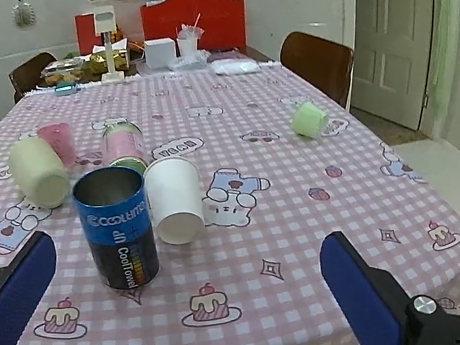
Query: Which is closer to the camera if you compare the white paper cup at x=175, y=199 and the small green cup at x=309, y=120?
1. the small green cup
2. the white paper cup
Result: 2.
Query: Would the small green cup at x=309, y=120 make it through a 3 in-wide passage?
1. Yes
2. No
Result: 1.
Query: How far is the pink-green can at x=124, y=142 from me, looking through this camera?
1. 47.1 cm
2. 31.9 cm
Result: 1.
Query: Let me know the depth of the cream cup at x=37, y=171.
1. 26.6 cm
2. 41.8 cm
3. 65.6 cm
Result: 2.
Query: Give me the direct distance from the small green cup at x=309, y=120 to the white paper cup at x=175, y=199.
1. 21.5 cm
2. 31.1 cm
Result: 2.
